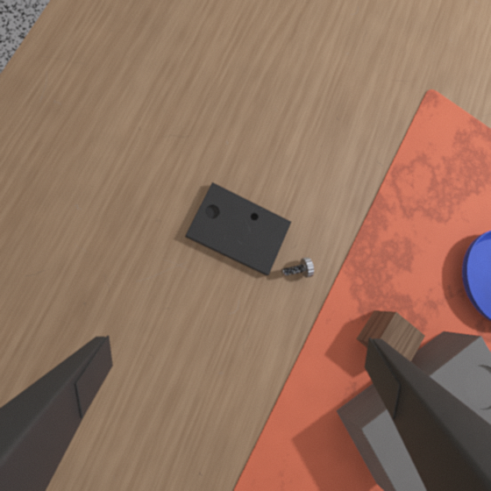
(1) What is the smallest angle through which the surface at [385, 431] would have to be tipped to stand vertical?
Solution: Around 90°
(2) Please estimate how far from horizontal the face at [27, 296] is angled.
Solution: Around 0°
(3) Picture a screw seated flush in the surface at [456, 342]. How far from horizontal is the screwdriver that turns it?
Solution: Around 0°
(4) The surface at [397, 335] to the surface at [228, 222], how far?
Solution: Around 7.1 in
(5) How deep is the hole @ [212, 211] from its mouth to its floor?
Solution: Around 0.2 in
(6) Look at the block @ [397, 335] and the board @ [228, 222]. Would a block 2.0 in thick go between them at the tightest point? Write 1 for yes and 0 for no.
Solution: 1
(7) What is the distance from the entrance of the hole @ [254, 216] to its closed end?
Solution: Around 0.3 in
